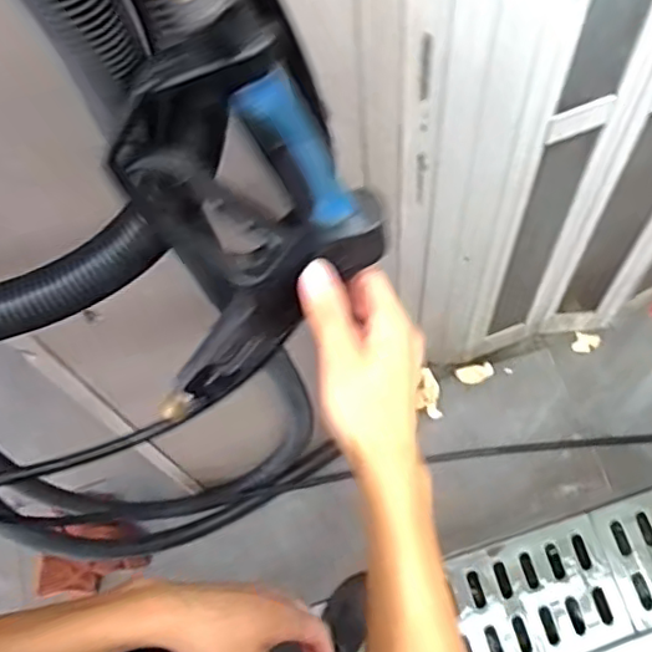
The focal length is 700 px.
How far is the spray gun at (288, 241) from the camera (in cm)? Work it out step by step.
Edge pixels: (138, 78), (297, 329)
Actual span ≈ 19.7 cm
Span in pixels = √((297 − 138)² + (329 − 78)²) = 297 px
Distance from the camera = focal length × actual span / span in pixels = 700 × 19.7 / 297 = 46.4 cm
